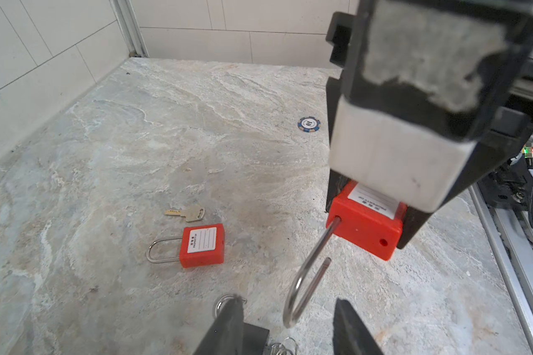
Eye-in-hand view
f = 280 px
Question: Knock the red padlock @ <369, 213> into the key @ <194, 213>: which way does the key @ <194, 213> go on camera, left or right?
Answer: left

Question: If you tore the picture into two strips with a vertical tear separating the key @ <194, 213> from the red padlock, which strip would the red padlock be on, the right or left strip?
Answer: right

Question: In a nearest-first ordering of the key @ <194, 213> and the red padlock by distance from the camera, would placing the red padlock second be correct or wrong?
Answer: wrong

